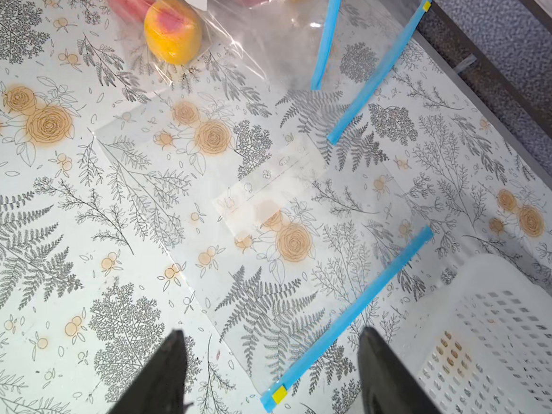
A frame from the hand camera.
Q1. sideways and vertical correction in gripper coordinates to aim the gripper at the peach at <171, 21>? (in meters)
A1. left 0.105 and up 0.064

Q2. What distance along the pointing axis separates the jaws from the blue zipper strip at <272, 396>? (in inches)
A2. 4.8

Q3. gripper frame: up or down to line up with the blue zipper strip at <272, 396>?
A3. down

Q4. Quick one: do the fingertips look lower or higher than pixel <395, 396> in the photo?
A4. higher

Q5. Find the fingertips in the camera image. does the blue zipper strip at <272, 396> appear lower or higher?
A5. lower

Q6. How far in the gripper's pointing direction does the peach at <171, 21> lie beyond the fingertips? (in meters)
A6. 0.298

